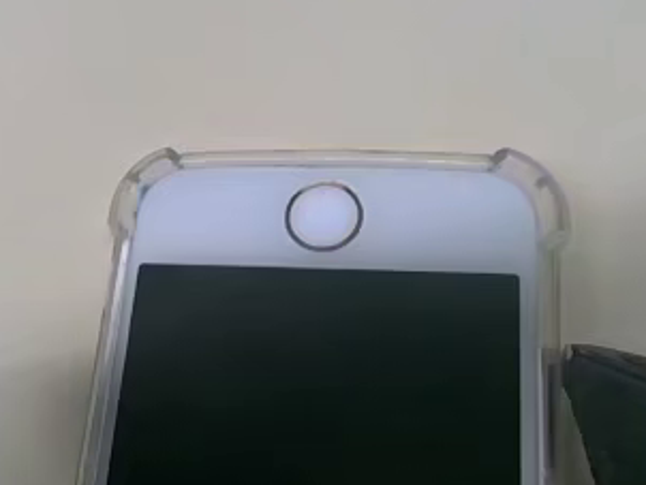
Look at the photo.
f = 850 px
Question: How far is the surface at (185, 336) away from the surface at (58, 381)? Round it. Tell me briefly.
Answer: About 0.02 metres, straight-line.

Question: How far back from the lens is the surface at (99, 278)? Round it. Tell me briefly.
Answer: It's 0.12 metres away.

Question: How far from the camera would you say the surface at (555, 432) is? Round it. Tell me briefly.
Answer: It's 0.11 metres away.

Question: Estimate the distance from the camera to the surface at (185, 336). Round it. Tell me briefly.
Answer: Roughly 0.11 metres.

Question: Give me the depth of the surface at (495, 184). Round it. Tell me briefly.
Answer: Approximately 0.12 metres.

Question: how far is the surface at (555, 432) from the surface at (495, 184) in real life
Round it. Tell me briefly.
Answer: I get 0.03 metres.

